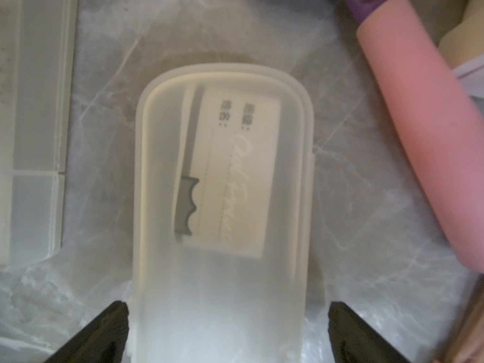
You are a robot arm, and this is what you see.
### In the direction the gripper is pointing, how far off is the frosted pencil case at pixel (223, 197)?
approximately 1.2in

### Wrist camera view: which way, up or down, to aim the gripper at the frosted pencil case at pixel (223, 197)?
up

